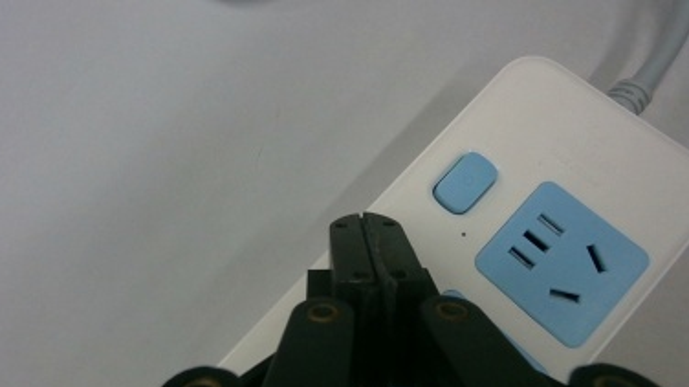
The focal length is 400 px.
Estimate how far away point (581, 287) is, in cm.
10.6
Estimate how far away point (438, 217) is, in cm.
11.5
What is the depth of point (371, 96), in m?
0.16
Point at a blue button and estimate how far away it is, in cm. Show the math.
Position in the image: (466, 182)
Edge pixels: (442, 205), (487, 160)
Size in the image = √((487 - 442)² + (205 - 160)²) = 64 px
Physical size ≈ 1.9 cm
Distance = focal length × physical size / size in the image = 400 × 1.9 / 64 = 11.9 cm
